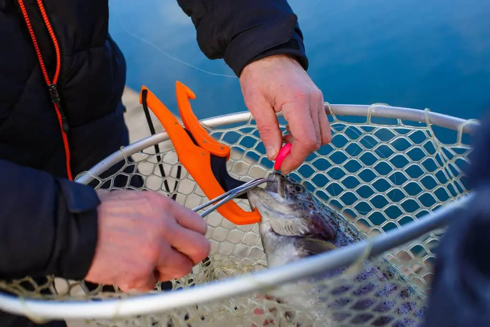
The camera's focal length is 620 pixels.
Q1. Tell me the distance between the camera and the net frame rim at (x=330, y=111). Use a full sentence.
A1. The distance from the camera to the net frame rim at (x=330, y=111) is 84.0 centimeters.

